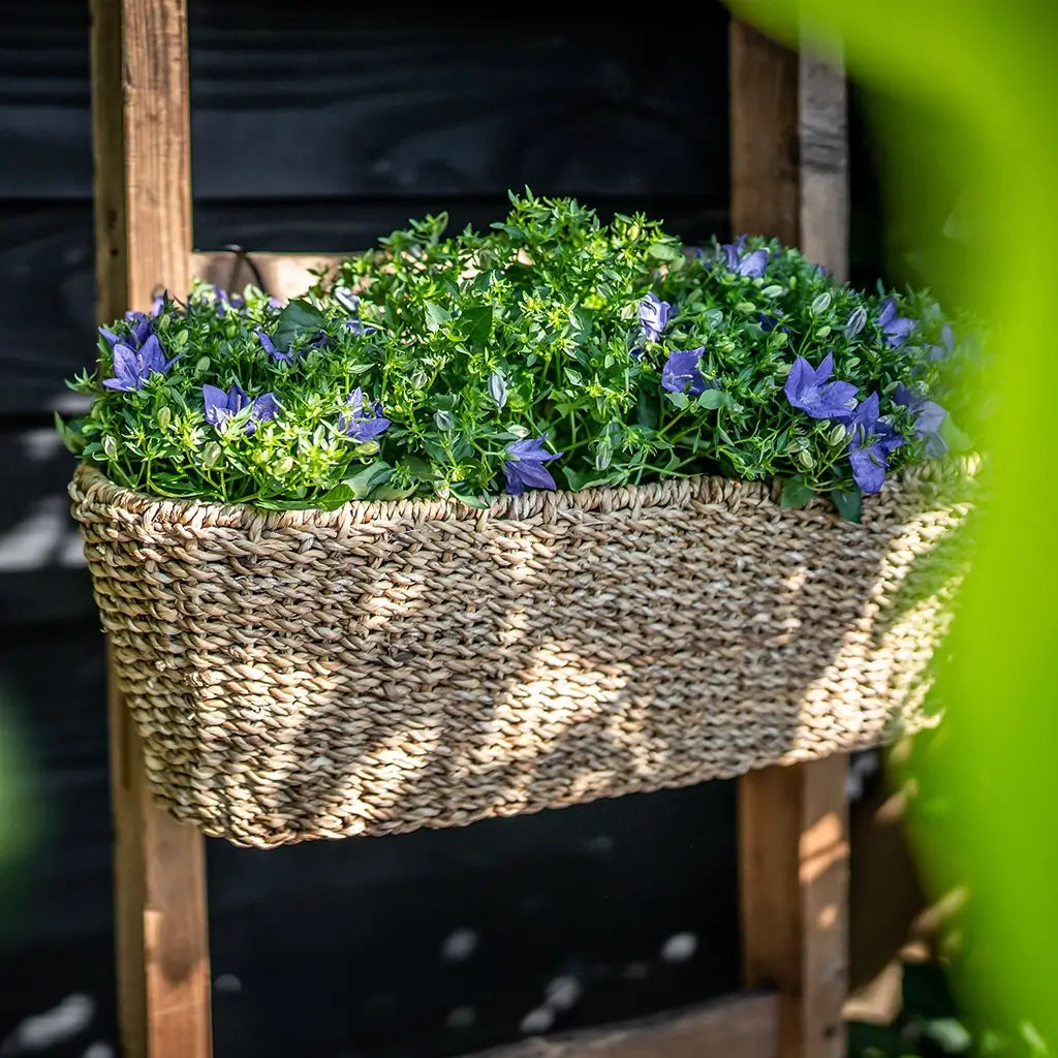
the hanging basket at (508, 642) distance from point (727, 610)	137 mm.
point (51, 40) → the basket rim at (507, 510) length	497 mm.
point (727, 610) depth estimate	1030 mm.
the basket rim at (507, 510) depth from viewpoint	961 mm.
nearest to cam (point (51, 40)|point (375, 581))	Point (375, 581).
